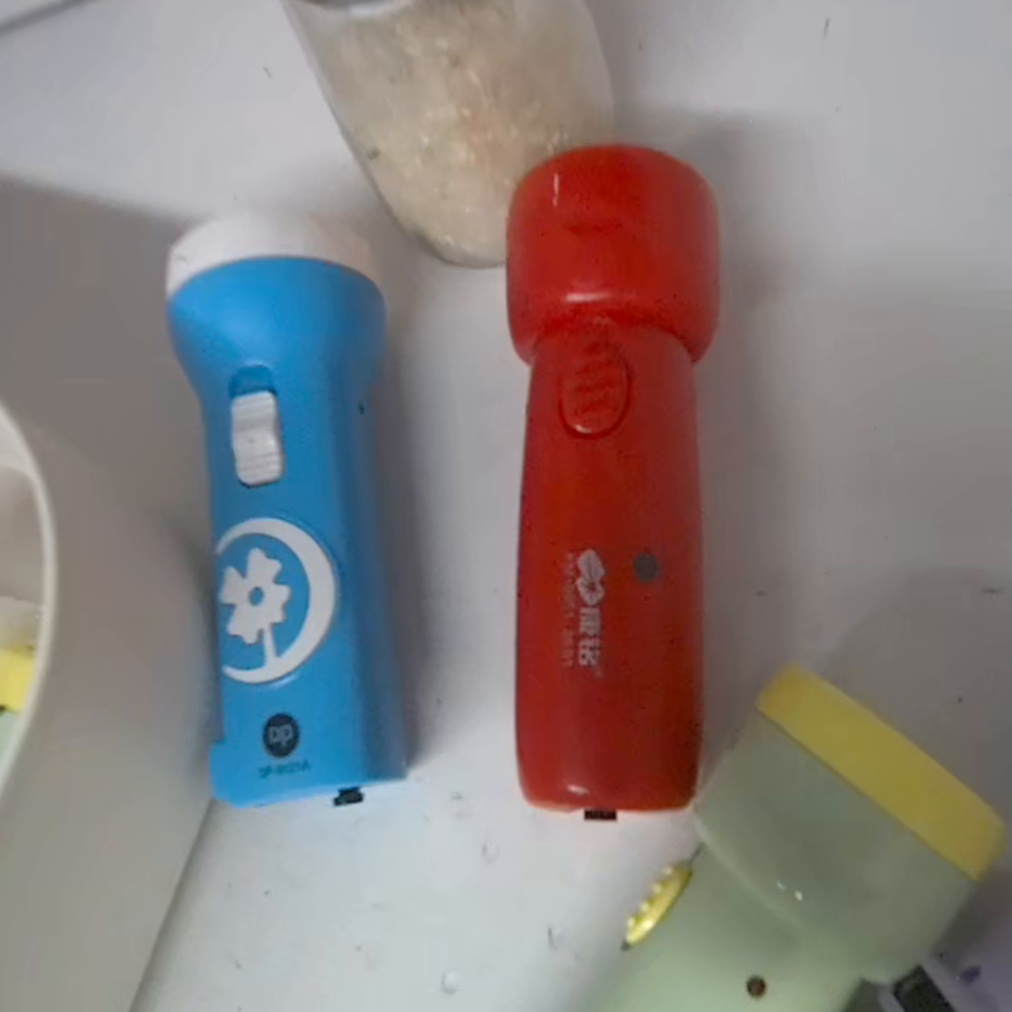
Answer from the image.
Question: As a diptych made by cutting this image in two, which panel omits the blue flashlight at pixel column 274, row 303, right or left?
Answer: right

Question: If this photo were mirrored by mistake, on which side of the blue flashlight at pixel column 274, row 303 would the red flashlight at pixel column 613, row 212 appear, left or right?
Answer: left

